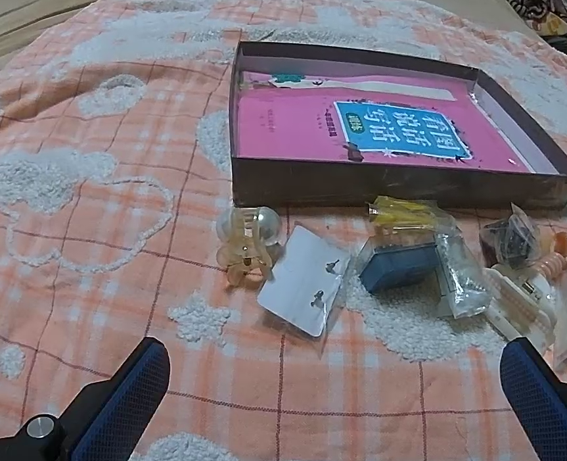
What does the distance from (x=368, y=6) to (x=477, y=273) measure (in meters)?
0.661

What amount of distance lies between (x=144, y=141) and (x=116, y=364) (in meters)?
0.197

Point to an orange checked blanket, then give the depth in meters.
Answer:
[4, 275], 0.225 meters

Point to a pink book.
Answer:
[320, 130]

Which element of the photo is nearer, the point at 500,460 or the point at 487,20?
the point at 500,460

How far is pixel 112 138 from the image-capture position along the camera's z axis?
1.079 ft

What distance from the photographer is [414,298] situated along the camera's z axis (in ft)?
0.792

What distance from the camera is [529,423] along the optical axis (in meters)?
0.081

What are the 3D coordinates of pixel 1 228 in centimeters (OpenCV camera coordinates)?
(-21.1, -0.2, 24.8)

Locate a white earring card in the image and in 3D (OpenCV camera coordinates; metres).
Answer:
[303, 285], at (0.011, 0.031, 0.228)

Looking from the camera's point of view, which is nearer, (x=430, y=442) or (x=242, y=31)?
(x=430, y=442)

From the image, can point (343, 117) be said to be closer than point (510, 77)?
Yes

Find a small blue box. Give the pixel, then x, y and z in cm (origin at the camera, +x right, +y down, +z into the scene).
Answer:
(399, 265), at (6.7, 2.0, 22.8)

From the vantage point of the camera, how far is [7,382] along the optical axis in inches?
7.22

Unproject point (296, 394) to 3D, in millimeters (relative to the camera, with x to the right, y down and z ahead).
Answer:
(5, 85, 197)

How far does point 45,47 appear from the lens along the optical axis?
484mm

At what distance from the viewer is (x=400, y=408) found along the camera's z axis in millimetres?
193

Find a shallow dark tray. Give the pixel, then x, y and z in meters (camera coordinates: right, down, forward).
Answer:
(399, 189), at (0.081, -0.029, 0.276)

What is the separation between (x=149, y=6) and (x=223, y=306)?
0.591 meters

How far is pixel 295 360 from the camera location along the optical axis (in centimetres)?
20.9

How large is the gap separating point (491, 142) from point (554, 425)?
37.4 centimetres

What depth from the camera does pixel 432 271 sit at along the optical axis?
0.237m
